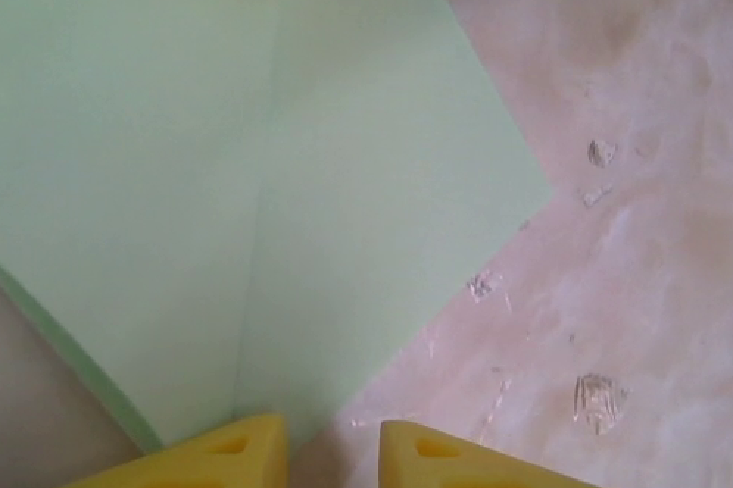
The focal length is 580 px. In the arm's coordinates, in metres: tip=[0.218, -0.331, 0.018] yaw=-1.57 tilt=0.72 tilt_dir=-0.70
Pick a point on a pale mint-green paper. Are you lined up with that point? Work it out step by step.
Pale mint-green paper: at (221, 138)
Where the gripper would land if it went straight down: (316, 438)
Error right in the image ≈ -0.018 m
Error up in the image ≈ 0.049 m
Image right, in the arm's axes = (cos(yaw), sin(yaw)) = (cos(-1.57), sin(-1.57)) = (0.001, -1.000)
Image up, in the arm's axes = (-sin(yaw), cos(yaw)) = (1.000, 0.001)
Move = error right × image right + error up × image up = -0.018 × (0.001, -1.000) + 0.049 × (1.000, 0.001) = (0.049, 0.018) m
Target = tip + move = (0.218, -0.331) + (0.049, 0.018) = (0.267, -0.313) m
Length of the move = √(0.049² + 0.018²) = 0.052 m
Lined up (within 0.02 m)? 0.052 ≥ 0.02, so no
